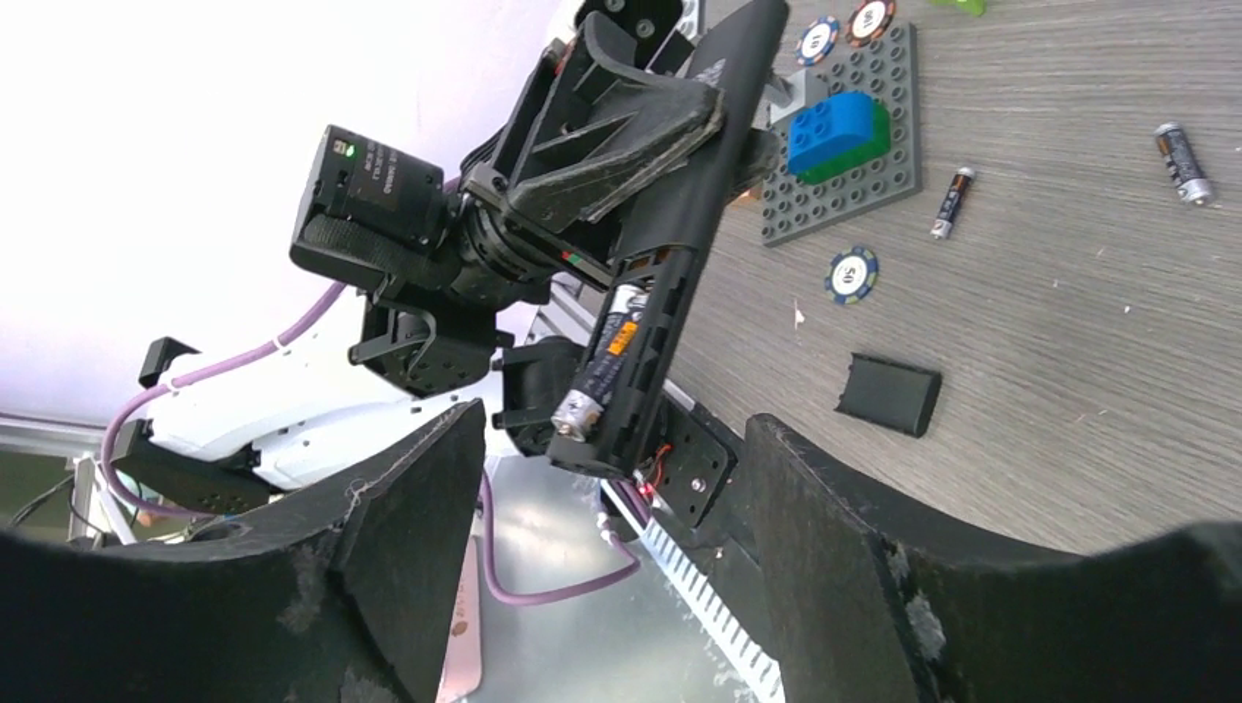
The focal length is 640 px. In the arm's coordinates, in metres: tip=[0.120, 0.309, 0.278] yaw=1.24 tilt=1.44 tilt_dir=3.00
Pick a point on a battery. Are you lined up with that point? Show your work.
Battery: at (1188, 176)
Where the gripper would land if lowered vertically: (624, 428)
Gap right in the picture ≈ 0.084 m
Gap up in the picture ≈ 0.144 m
Picture right, in the arm's axes = (cos(yaw), sin(yaw)) = (cos(1.24), sin(1.24)) = (0.325, 0.946)
Picture up, in the arm's axes = (-sin(yaw), cos(yaw)) = (-0.946, 0.325)
Move = gap right * picture right + gap up * picture up = 0.084 * (0.325, 0.946) + 0.144 * (-0.946, 0.325) = (-0.109, 0.126) m
Goal = tip + move = (0.120, 0.309) + (-0.109, 0.126) = (0.011, 0.435) m
Distance to move = sqrt((-0.109)^2 + 0.126^2) = 0.167 m
Lined up (within 0.02 m)? 0.167 >= 0.02, so no
